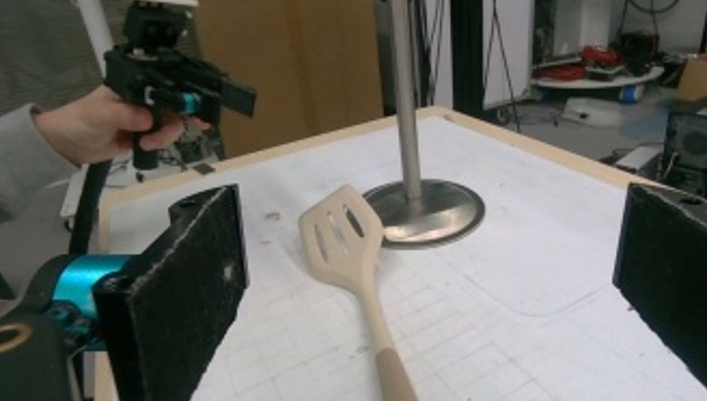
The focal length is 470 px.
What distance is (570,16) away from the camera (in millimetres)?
3128

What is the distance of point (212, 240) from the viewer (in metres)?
0.087

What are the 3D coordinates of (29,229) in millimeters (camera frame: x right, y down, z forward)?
(-1457, 131, 2183)

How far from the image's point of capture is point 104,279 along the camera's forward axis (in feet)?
0.224

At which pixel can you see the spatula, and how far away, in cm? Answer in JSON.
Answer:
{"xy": [356, 246], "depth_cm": 40.8}

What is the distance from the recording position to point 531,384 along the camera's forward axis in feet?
0.930

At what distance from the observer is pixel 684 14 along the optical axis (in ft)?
10.604

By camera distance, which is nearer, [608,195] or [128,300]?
[128,300]

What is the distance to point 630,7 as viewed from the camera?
3.513 metres

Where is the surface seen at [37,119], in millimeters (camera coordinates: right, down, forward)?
(-285, -73, 436)

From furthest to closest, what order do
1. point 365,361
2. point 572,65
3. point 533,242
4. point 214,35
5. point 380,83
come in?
point 572,65 > point 380,83 > point 214,35 > point 533,242 > point 365,361

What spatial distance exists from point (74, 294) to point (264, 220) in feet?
1.500

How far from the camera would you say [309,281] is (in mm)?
415

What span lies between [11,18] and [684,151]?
3.249m

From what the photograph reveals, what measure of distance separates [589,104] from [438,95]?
1664mm

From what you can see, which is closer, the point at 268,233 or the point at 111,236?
the point at 268,233

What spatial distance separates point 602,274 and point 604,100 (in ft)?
9.990

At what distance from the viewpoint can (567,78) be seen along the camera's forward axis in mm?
2949
